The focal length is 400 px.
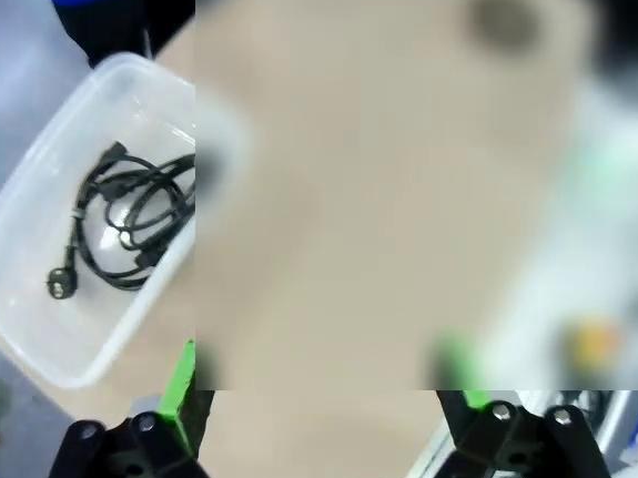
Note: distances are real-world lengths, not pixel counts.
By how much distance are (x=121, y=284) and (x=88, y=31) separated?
59.0cm

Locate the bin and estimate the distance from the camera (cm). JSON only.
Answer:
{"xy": [37, 336], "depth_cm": 37.3}

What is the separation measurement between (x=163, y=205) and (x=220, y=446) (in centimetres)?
29.8

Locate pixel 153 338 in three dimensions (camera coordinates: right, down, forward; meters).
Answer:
(-0.197, 0.118, 0.443)

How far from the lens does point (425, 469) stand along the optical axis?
461mm

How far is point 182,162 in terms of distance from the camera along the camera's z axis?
411 millimetres

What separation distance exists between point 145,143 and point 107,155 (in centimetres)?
5.5

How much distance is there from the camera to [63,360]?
365 mm

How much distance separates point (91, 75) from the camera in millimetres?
371

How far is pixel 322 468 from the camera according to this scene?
44.0cm

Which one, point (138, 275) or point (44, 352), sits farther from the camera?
point (138, 275)

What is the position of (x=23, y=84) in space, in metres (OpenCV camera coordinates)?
(-1.310, -0.687, 1.351)

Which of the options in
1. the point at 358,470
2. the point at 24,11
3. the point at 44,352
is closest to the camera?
the point at 44,352

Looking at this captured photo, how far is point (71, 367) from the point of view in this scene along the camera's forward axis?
0.352 metres

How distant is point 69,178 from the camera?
42.8cm

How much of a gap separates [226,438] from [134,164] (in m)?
0.353

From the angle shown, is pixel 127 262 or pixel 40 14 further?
pixel 40 14

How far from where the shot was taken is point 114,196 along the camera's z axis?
434 millimetres
